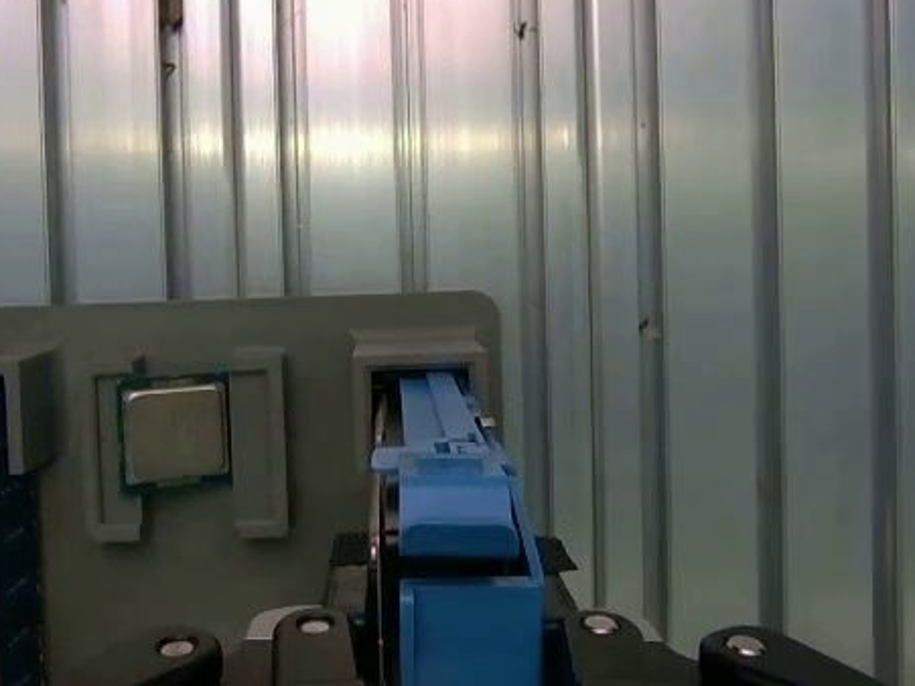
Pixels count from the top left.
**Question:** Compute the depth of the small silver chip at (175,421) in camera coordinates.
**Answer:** 10 in from the camera.

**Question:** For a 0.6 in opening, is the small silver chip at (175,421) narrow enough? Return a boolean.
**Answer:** false

